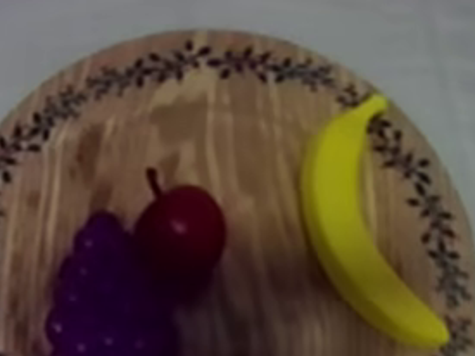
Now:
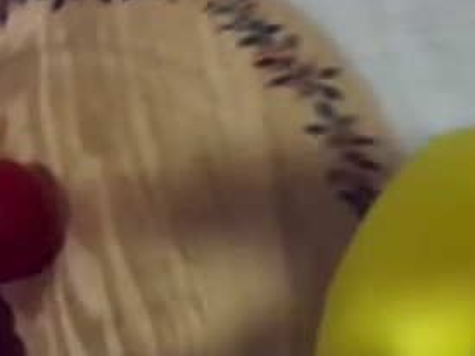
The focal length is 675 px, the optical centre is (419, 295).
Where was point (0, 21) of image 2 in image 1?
[177, 77]
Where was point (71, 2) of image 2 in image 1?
[235, 75]
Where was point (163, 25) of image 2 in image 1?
[307, 107]
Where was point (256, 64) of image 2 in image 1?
[372, 148]
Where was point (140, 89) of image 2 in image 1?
[287, 152]
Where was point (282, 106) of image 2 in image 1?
[390, 182]
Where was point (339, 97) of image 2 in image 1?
[428, 182]
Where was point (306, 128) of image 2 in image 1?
[407, 200]
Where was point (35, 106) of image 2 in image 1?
[203, 150]
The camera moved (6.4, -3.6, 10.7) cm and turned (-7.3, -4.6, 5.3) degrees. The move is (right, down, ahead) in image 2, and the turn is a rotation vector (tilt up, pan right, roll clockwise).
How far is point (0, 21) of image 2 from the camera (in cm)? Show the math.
Match in image 1: (177, 77)
Lens distortion: too large to triangulate
Depth ≈ 24.0 cm
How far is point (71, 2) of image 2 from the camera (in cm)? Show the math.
Match in image 1: (235, 75)
Lens distortion: too large to triangulate
Depth ≈ 25.0 cm
